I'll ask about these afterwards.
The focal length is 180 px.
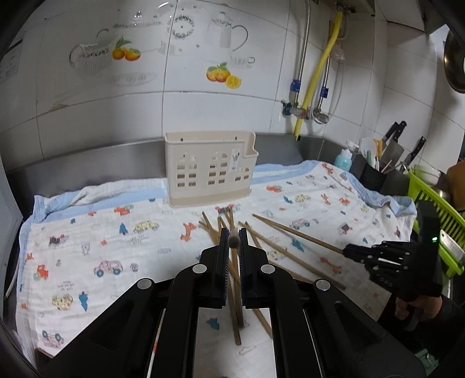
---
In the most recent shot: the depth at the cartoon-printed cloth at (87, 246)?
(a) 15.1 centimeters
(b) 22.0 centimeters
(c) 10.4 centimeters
(b)
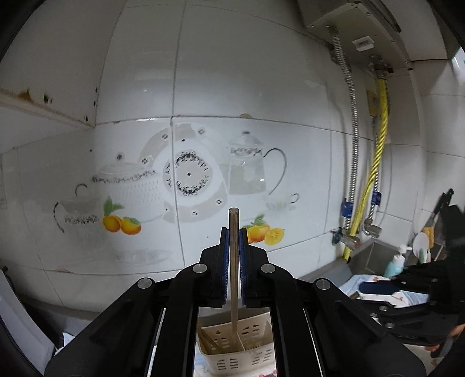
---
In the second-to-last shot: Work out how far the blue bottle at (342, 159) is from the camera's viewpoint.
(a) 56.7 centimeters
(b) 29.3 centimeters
(a)
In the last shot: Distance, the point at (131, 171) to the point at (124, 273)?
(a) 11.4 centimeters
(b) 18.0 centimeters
(b)
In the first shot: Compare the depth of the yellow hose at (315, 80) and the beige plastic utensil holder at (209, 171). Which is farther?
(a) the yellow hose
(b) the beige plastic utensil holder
(a)
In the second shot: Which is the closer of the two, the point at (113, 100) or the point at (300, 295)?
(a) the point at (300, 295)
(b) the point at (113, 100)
(a)
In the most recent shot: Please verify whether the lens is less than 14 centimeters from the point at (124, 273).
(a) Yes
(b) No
(b)
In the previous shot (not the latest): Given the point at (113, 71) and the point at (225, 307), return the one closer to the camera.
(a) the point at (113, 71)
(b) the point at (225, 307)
(b)
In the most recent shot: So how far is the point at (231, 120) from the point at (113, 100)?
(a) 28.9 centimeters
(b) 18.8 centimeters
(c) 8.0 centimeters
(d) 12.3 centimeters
(b)
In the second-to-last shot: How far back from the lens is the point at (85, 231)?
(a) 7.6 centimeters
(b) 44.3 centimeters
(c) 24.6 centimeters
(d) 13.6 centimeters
(c)
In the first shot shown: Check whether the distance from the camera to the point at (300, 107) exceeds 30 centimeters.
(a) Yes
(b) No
(a)
